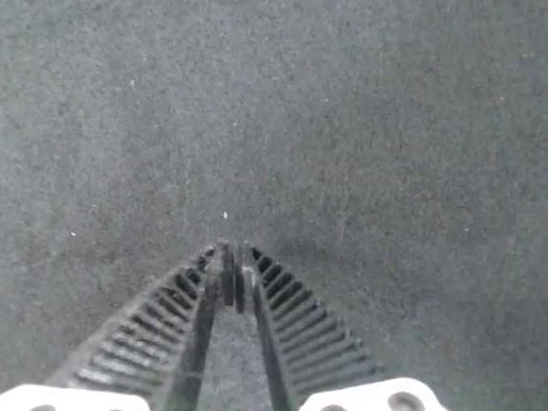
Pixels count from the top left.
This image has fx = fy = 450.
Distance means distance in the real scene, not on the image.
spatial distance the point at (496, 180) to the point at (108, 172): 11 centimeters.
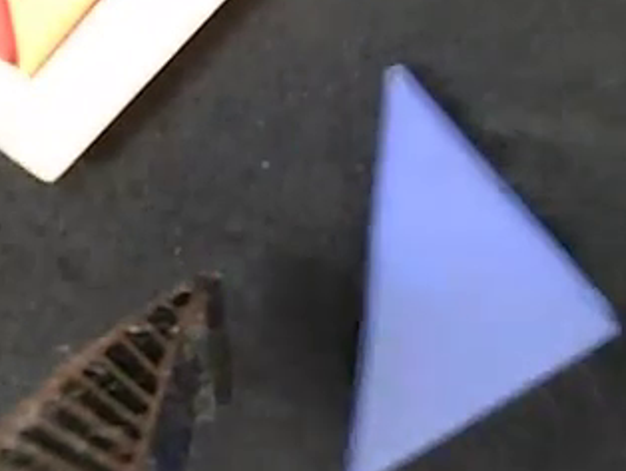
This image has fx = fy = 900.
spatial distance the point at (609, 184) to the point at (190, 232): 6 centimeters.
